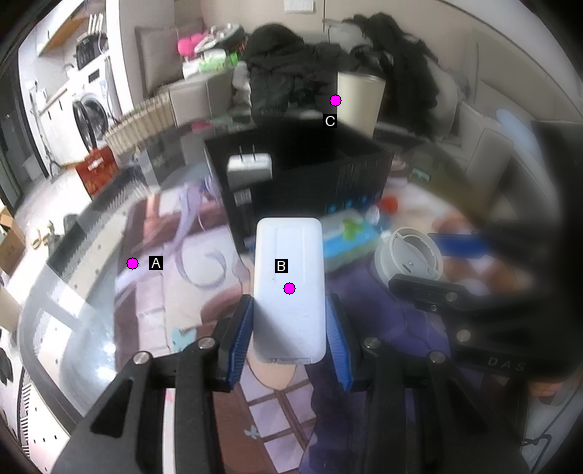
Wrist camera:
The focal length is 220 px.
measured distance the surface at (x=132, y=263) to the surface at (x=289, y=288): 18.5 centimeters
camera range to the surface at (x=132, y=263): 19.6 centimeters
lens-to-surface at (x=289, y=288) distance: 12.0 centimeters
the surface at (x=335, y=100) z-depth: 67.6 centimeters
